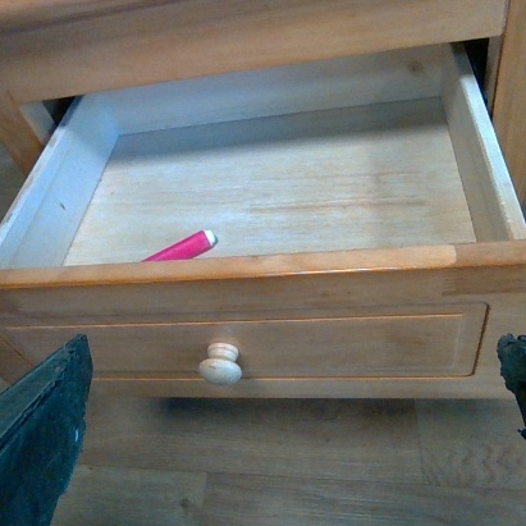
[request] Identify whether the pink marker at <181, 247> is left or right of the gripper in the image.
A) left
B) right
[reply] A)
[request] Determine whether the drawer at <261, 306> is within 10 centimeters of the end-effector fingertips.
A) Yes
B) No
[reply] B)
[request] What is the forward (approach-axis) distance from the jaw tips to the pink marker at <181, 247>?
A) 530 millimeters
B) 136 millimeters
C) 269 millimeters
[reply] C)
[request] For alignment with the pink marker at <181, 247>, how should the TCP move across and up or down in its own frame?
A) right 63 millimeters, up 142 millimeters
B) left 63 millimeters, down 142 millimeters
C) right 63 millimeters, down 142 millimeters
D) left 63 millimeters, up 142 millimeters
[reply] B)
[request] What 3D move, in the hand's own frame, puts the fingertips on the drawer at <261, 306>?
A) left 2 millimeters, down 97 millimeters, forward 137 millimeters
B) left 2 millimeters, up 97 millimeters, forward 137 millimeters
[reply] A)
